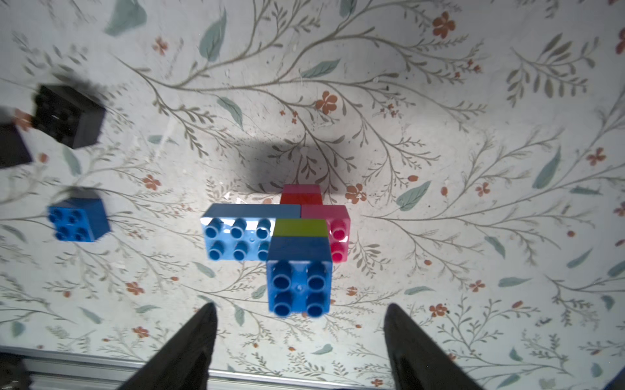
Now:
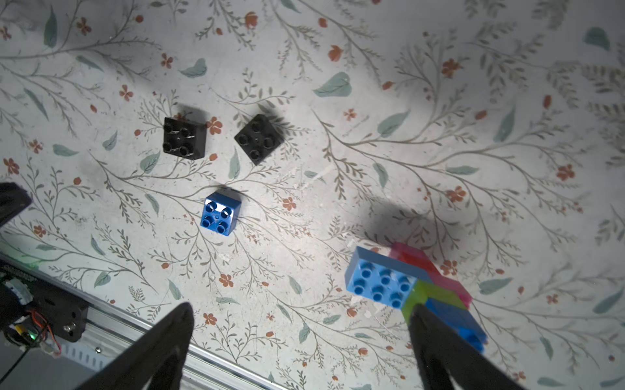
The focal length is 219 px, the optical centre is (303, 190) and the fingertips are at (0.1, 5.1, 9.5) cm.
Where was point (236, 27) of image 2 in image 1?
out of view
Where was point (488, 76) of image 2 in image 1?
out of view
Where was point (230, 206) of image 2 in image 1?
[78, 208]
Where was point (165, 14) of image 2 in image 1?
out of view
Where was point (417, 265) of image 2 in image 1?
[293, 202]
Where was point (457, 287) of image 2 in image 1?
[335, 213]
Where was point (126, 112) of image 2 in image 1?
out of view
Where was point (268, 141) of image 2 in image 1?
[67, 115]
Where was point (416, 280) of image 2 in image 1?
[276, 221]
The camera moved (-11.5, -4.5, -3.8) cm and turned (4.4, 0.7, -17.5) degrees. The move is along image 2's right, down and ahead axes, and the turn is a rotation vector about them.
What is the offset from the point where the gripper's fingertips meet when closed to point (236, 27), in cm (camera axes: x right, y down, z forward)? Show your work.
Same point in image 1: out of view, so can't triangulate
Depth by eye ≈ 19.2 cm
Right of the camera ≈ -5.9 cm
Down from the camera ≈ -13.4 cm
Offset = (right, down, depth) - fingertips = (-5.9, -13.4, 19.2) - (0.1, 5.1, 9.5) = (-6.0, -18.5, 9.7) cm
Would the fingertips close on that exact spot? no
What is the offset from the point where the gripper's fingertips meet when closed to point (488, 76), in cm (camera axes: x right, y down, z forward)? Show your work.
Same point in image 1: out of view, so can't triangulate
Depth by eye ≈ 18.2 cm
Right of the camera ≈ 15.5 cm
Down from the camera ≈ -8.9 cm
Offset = (right, down, depth) - fingertips = (15.5, -8.9, 18.2) - (0.1, 5.1, 9.5) = (15.4, -14.0, 8.7) cm
Would the fingertips close on that exact spot? no
